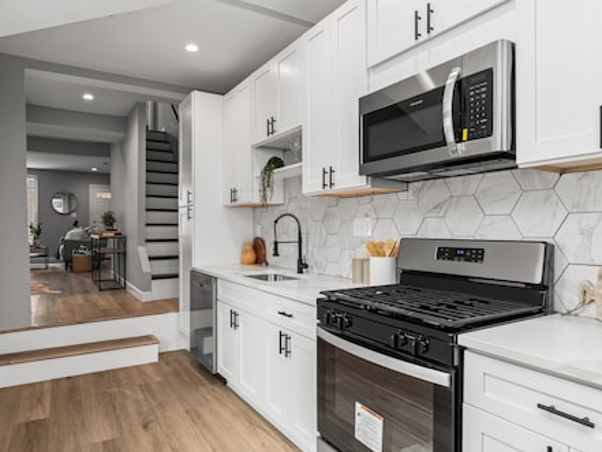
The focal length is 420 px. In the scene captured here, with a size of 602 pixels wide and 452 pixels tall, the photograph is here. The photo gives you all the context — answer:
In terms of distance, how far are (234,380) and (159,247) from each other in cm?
321

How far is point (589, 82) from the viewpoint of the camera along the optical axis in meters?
1.32

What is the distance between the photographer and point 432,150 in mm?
1763

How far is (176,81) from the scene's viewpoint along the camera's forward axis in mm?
4240

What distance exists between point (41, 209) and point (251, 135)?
10166 millimetres

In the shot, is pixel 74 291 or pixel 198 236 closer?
pixel 198 236

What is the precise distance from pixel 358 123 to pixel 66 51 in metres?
2.79

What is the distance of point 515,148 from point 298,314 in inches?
51.0

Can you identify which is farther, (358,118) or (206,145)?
(206,145)

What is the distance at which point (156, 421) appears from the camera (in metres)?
2.64

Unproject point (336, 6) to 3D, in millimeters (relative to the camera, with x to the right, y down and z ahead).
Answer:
(232, -1471, 2825)

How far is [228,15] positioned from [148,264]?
339cm

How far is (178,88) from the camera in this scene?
14.2 feet

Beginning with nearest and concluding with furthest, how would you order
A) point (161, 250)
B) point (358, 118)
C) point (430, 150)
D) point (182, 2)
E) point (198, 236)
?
point (430, 150) → point (358, 118) → point (182, 2) → point (198, 236) → point (161, 250)

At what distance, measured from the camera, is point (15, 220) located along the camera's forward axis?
3.60 meters

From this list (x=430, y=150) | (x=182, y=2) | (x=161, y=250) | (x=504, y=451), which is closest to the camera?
(x=504, y=451)

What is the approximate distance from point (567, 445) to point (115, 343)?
3.63m

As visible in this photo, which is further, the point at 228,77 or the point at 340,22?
the point at 228,77

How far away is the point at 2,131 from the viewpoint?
354cm

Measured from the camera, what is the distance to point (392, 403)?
155 cm

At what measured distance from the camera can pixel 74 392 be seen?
3094 millimetres

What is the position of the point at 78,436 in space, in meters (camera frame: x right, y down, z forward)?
(-1.34, 1.27, 2.44)

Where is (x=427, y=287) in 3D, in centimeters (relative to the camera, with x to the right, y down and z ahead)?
(63, 31, 208)
